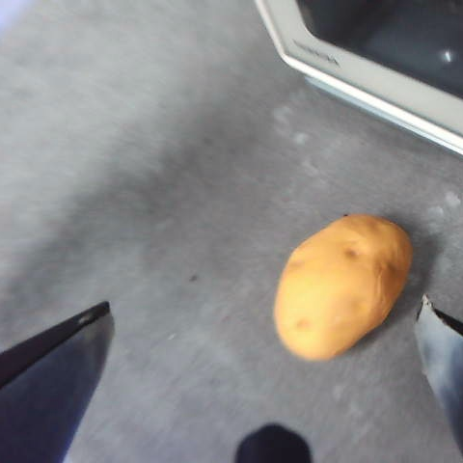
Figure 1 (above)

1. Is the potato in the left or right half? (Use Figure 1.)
right
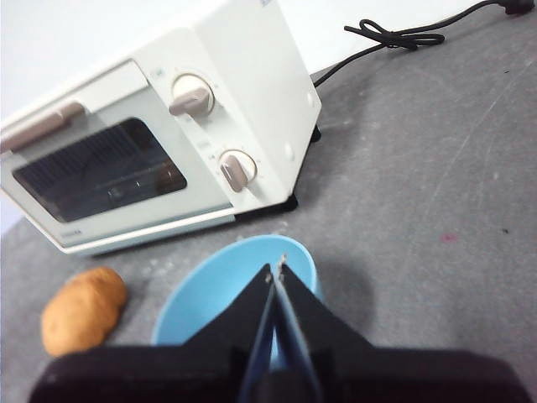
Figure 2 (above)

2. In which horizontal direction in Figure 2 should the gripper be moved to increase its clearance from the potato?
right
